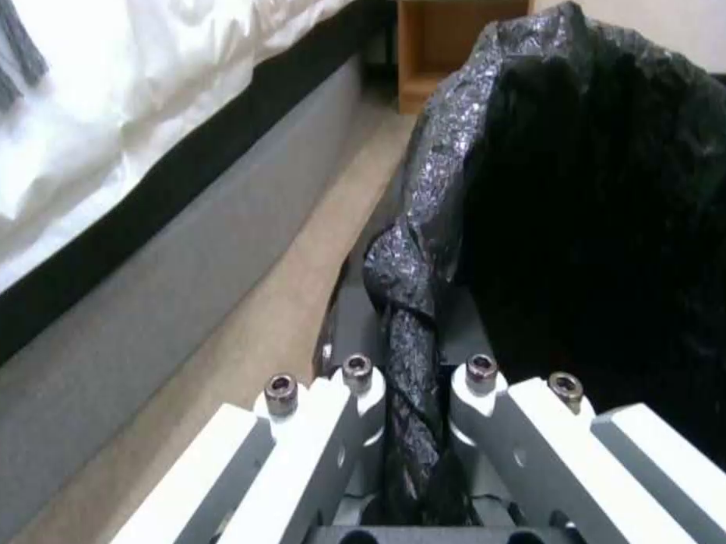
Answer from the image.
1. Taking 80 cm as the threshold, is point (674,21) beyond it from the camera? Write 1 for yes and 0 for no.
1
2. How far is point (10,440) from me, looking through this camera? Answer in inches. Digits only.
17.5
